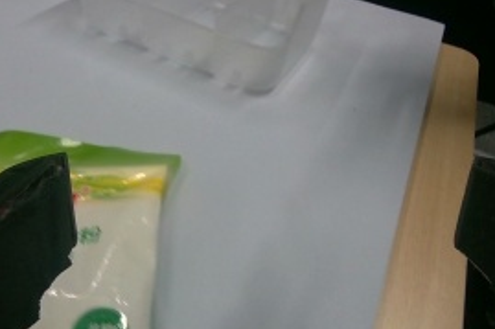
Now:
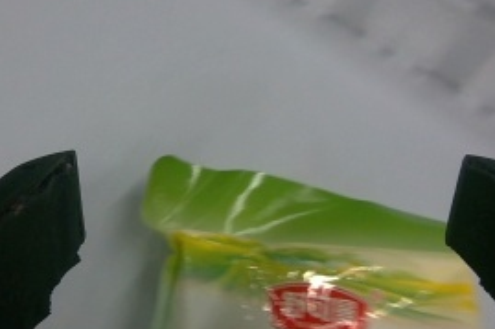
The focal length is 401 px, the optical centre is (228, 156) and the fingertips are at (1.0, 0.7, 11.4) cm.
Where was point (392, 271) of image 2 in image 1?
[102, 175]
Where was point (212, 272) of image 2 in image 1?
out of view
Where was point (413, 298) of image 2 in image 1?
[114, 189]
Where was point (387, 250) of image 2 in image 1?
[105, 167]
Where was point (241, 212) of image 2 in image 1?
[2, 154]
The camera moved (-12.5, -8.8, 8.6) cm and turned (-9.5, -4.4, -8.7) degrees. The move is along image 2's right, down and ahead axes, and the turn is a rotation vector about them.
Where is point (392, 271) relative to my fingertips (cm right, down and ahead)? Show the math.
In image 1: (102, 175)
Lens distortion: small
Without the rotation = (102, 175) rotated by (9.5, 4.4, 8.7) degrees = (138, 92)
Disparity in x = 138 - 392 = -254 px
Pixels from centre = 138 - 228 = -90 px
Depth = (focal length × move right - pixels from centre × move ahead) / disparity = (401 × (-12.5) - (-90) × 8.6) / (-254) = (-5012.5 - (-774)) / (-254) = -4238.5 / (-254) = 16.7 cm
Right of the camera = (x - centre x) × depth / focal length = (392 - 228) × 16.7 / 401 = 6.8 cm
Down from the camera = (y - centre y) × depth / focal length = (271 - 156) × 16.7 / 401 = 4.8 cm
Offset = (right, down, depth) - fingertips = (6.8, 4.8, 16.7) - (1.0, 0.7, 11.4) = (5.8, 4.1, 5.3) cm
Between the fingers? no
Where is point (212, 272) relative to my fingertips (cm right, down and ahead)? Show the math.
In image 1: out of view, so can't triangulate
Estimated depth ≈ 14.8 cm
Right of the camera = (x - centre x) × depth / focal length = (212 - 228) × 14.8 / 401 = -0.6 cm
Down from the camera = (y - centre y) × depth / focal length = (272 - 156) × 14.8 / 401 = 4.3 cm
Offset = (right, down, depth) - fingertips = (-0.6, 4.3, 14.8) - (1.0, 0.7, 11.4) = (-1.6, 3.6, 3.4) cm
Between the fingers? no
